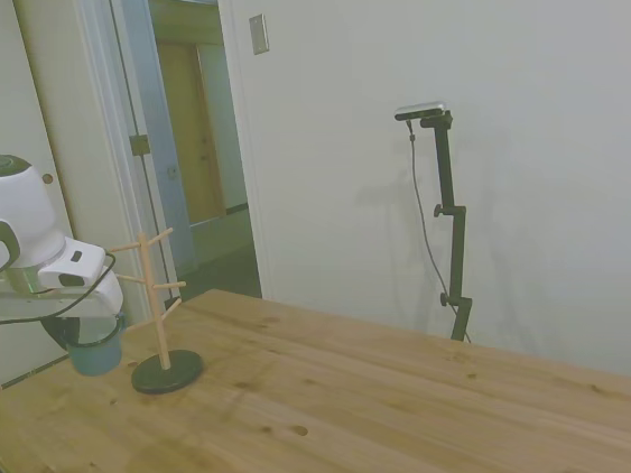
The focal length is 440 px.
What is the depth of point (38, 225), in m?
0.55
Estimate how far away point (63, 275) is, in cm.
59.2
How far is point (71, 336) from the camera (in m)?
0.72
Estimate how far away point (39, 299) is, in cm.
64.3
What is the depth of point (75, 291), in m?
0.64
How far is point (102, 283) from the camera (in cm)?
63.0
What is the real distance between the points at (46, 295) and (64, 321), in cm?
6.3
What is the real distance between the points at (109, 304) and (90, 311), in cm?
3.7
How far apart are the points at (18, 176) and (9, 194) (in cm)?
2.3
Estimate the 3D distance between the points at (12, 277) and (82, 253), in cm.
8.9
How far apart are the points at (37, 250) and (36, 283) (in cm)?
5.0
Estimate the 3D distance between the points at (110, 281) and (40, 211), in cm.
14.8
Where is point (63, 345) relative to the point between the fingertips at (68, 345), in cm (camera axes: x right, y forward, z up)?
-0.1, -1.7, 0.4
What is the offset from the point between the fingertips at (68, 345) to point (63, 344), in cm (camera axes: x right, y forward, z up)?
0.0, -1.9, 0.6
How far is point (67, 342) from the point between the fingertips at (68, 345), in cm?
2.6
